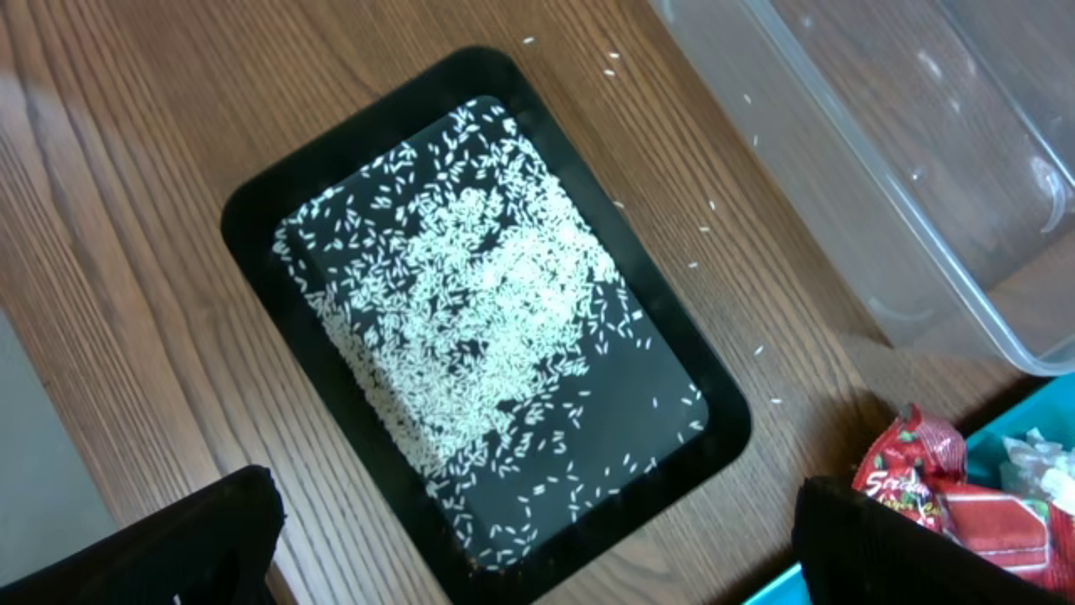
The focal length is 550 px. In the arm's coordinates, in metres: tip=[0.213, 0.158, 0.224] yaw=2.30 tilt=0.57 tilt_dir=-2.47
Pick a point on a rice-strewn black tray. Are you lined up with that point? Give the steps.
Rice-strewn black tray: pixel (632, 427)
Where the gripper would land: (522, 403)
Error right in the picture ≈ 0.065 m
Error up in the picture ≈ -0.014 m
Picture right, in the arm's axes = (cos(yaw), sin(yaw)) = (cos(2.30), sin(2.30)) = (-0.666, 0.746)
Picture up, in the arm's axes = (-sin(yaw), cos(yaw)) = (-0.746, -0.666)
Move = error right · picture right + error up · picture up = 0.065 · (-0.666, 0.746) + (-0.014) · (-0.746, -0.666) = (-0.033, 0.058) m
Target = tip + move = (0.213, 0.158) + (-0.033, 0.058) = (0.180, 0.216) m
Length of the move = √((-0.033)² + 0.058²) = 0.067 m
Lined up (within 0.02 m)? 0.067 ≥ 0.02, so no
